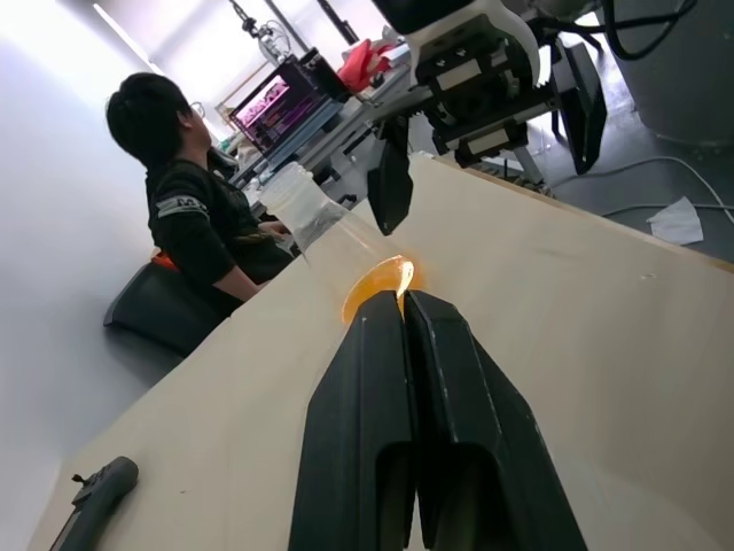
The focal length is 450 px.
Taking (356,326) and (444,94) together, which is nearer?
(356,326)

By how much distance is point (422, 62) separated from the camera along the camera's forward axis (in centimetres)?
21.9

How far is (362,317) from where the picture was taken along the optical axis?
8.0cm

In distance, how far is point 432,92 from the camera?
0.745 ft

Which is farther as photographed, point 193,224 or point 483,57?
point 193,224

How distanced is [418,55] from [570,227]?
20.7cm

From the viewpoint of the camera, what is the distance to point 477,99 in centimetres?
23.2

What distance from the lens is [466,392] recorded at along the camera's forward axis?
6.4cm

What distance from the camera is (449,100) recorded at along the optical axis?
23.1cm

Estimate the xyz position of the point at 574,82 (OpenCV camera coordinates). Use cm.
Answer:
(8.9, -8.3, 19.1)

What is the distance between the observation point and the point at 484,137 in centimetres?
24.0

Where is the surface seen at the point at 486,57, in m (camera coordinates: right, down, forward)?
(0.056, -0.102, 0.210)

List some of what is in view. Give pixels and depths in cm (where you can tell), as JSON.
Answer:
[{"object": "person", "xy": [189, 207], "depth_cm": 91.4}, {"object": "orange liquid", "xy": [379, 288]}]

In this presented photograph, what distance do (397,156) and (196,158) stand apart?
1028mm

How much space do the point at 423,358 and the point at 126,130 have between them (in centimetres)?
119.1

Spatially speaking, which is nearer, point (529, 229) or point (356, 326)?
point (356, 326)

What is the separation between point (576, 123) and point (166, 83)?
114.6cm

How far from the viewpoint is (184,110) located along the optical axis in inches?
43.53
